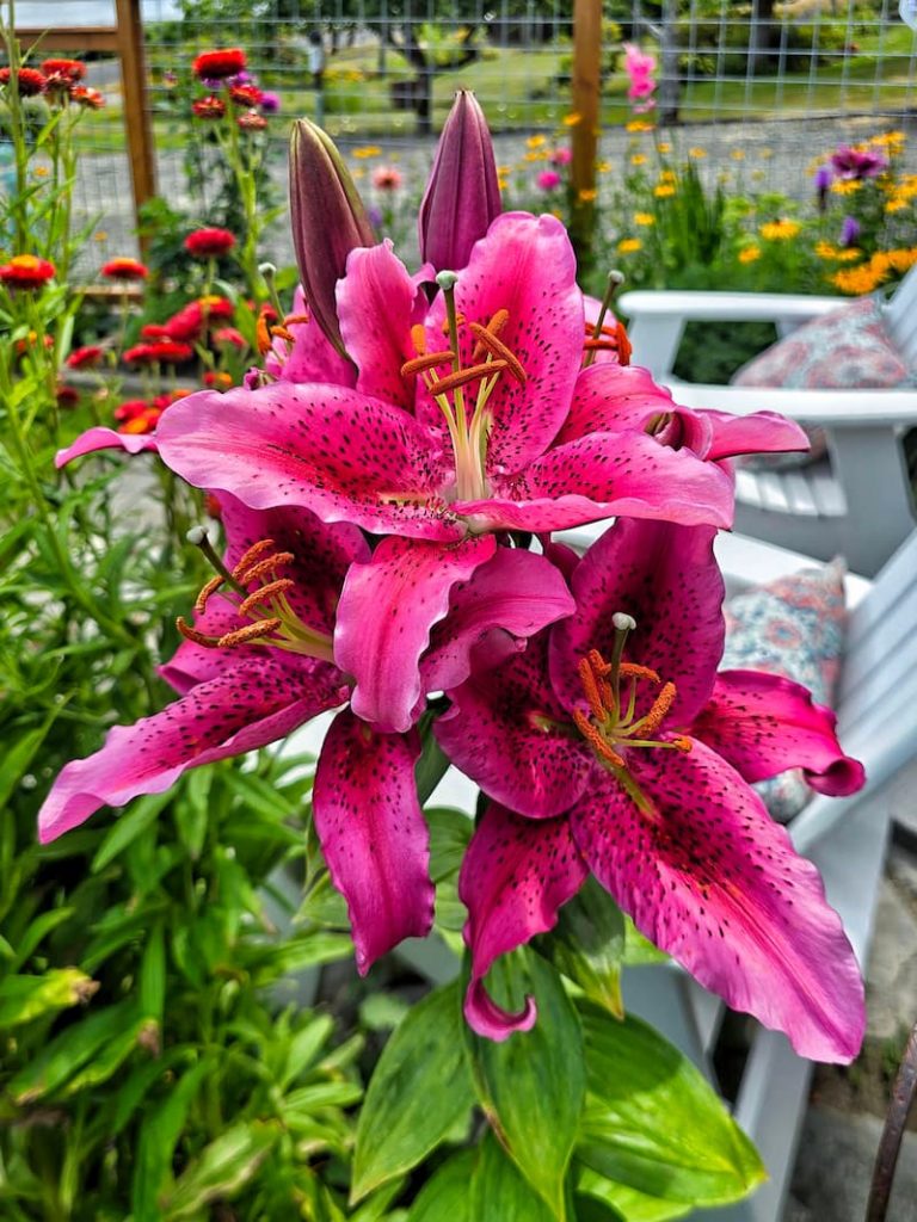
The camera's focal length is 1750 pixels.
<question>How wide should I open the fingers to get around the lily bud near <324, 221>? Round it.</question>
<answer>1 inch</answer>
<question>More than 4 inches wide: is that true of the green leaf near <412, 1091>?</question>
<answer>no</answer>
<question>I want to know how far the green leaf near <412, 1091> is from the camera. Round it.</question>
<answer>28 inches</answer>
<question>Give me the depth of the spotted petal near <726, 896>. Round it.</question>
<answer>21 inches</answer>
<question>Based on this photo, what's the distance between the orange anther near <466, 376> and the lily bud near <324, 221>? Round it.</question>
<answer>3 inches</answer>
